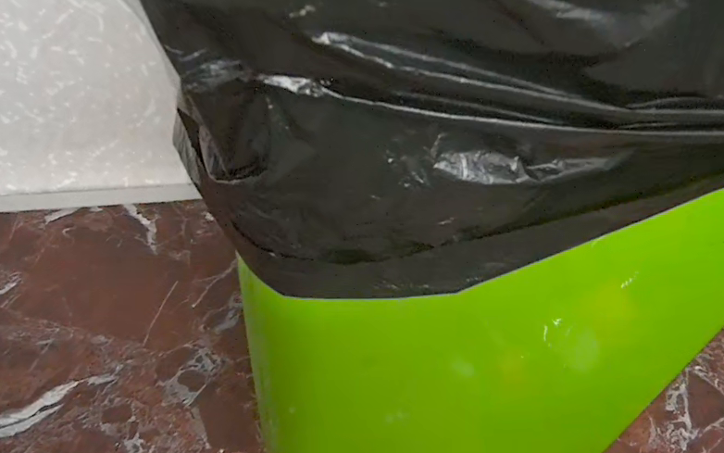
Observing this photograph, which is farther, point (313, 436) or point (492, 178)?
point (313, 436)

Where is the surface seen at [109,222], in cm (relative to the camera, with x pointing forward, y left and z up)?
(55.1, 22.5, 0.5)

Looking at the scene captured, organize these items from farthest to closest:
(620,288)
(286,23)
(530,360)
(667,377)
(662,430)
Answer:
(662,430), (667,377), (530,360), (620,288), (286,23)

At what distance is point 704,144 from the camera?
181 mm

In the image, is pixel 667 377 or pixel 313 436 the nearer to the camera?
pixel 313 436

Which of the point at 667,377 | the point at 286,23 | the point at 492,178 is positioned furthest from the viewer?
the point at 667,377

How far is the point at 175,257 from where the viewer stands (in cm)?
53.2

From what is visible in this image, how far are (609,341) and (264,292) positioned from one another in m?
0.167

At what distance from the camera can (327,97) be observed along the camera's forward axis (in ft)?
0.453

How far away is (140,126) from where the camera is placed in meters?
0.559

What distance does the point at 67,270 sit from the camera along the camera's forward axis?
1.687ft

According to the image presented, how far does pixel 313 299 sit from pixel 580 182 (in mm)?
98

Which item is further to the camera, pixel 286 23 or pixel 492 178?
pixel 492 178

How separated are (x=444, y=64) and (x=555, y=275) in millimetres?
133

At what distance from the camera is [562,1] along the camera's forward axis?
122mm

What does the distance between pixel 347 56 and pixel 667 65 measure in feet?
0.240

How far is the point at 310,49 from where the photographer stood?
123 millimetres

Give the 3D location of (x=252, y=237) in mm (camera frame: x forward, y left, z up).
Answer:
(199, 35, -3)

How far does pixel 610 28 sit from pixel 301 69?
0.214 ft

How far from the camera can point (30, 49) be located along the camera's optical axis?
0.490 metres

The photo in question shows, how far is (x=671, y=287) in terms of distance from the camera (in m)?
0.268

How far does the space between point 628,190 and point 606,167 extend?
1.7 cm

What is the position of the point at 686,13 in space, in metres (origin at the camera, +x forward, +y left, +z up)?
(0.130, -0.068, 0.042)
